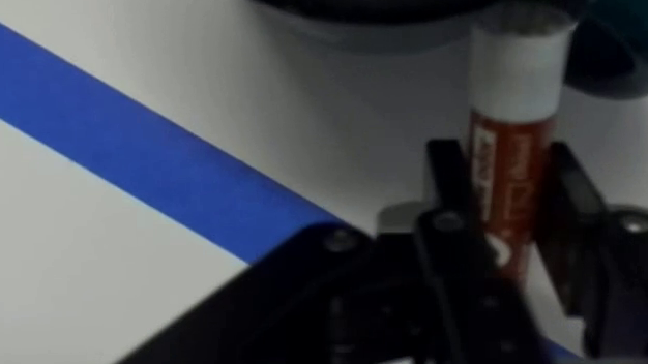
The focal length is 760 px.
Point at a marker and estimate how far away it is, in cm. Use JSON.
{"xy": [524, 30], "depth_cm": 14.7}
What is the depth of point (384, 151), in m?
0.21
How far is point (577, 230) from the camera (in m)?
0.14
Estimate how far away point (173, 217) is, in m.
0.22
